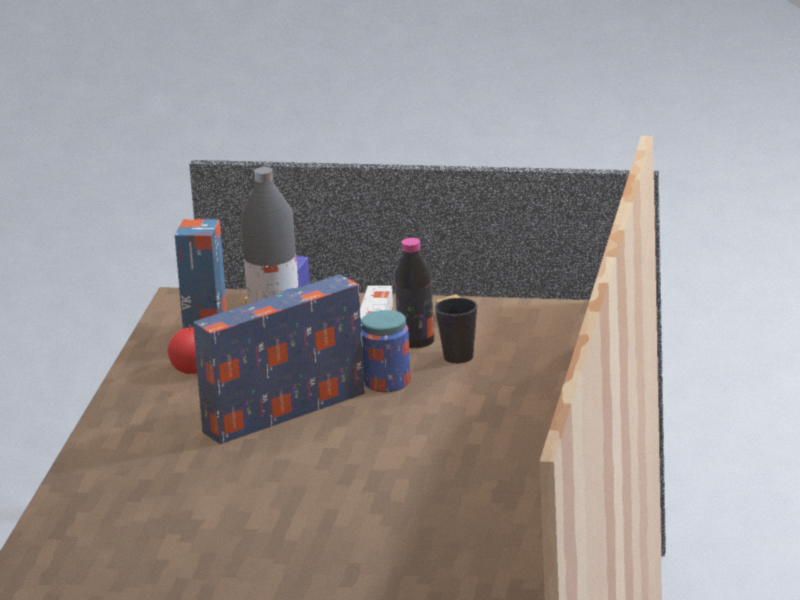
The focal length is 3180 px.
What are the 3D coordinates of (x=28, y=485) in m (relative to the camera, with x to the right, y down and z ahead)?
(-0.753, 0.376, 6.457)

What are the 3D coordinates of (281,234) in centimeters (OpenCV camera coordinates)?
(-19.8, -11.0, 533.3)

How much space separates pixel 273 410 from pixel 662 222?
252.8 centimetres

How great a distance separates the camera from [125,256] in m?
7.485

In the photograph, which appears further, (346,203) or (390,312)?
(346,203)

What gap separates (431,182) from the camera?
229.10 inches

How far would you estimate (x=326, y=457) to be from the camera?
5.042 metres

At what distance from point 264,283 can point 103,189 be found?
2.566m

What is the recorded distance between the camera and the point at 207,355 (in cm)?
504.8

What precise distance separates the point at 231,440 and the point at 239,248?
89.8cm

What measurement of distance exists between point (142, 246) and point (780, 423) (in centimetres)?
175.3

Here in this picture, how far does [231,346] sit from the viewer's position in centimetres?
505.0

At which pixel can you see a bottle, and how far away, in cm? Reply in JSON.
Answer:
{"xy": [268, 240], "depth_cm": 532.9}

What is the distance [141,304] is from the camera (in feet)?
23.730

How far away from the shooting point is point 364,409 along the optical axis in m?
5.189

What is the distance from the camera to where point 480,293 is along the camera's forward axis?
589.6 cm

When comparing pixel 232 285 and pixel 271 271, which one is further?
pixel 232 285

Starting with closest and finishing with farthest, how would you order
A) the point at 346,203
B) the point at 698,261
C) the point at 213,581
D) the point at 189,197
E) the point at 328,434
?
the point at 213,581 < the point at 328,434 < the point at 346,203 < the point at 698,261 < the point at 189,197
